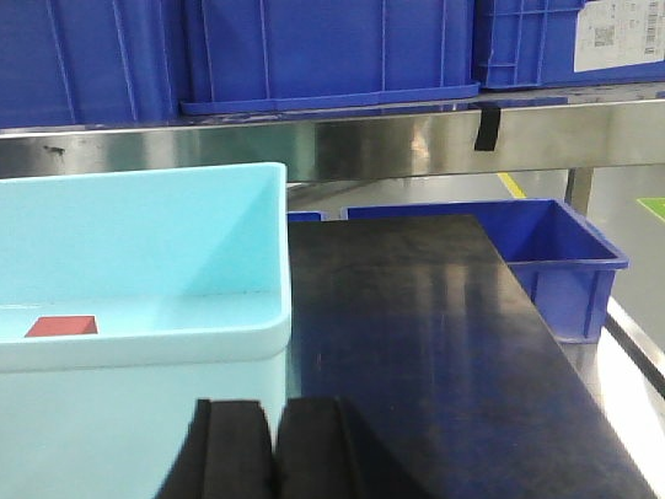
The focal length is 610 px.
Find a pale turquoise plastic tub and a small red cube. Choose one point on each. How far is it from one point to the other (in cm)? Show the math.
Pale turquoise plastic tub: at (87, 417), depth ≈ 24.2 cm
Small red cube: at (62, 326), depth ≈ 36.0 cm
Difference in the image plane ≈ 5.7 cm
Depth difference = 36.0 - 24.2 = 11.8 cm
Total distance = √(difference in the image plane² + depth difference²) = √(5.7² + 11.8²) = 13.1 cm
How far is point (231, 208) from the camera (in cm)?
45.0
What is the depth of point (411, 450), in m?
0.306
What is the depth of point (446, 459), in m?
0.298
